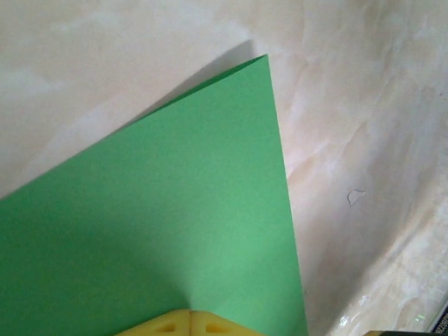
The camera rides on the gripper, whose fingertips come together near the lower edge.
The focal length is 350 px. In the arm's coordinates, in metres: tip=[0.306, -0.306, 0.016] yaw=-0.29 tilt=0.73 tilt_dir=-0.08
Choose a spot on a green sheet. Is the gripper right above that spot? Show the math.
Green sheet: at (167, 218)
Spot straight below the gripper: (187, 327)
Gap right in the image ≈ -0.007 m
Gap up in the image ≈ 0.034 m
Image right, in the arm's axes = (cos(yaw), sin(yaw)) = (cos(-0.29), sin(-0.29)) = (0.958, -0.286)
Image up, in the arm's axes = (-sin(yaw), cos(yaw)) = (0.286, 0.958)
Move = gap right · image right + gap up · image up = -0.007 · (0.958, -0.286) + 0.034 · (0.286, 0.958) = (0.003, 0.035) m
New position = tip + move = (0.306, -0.306) + (0.003, 0.035) = (0.309, -0.271) m
Length of the move = √(0.003² + 0.035²) = 0.035 m
Lined up (within 0.02 m)? 0.035 ≥ 0.02, so no
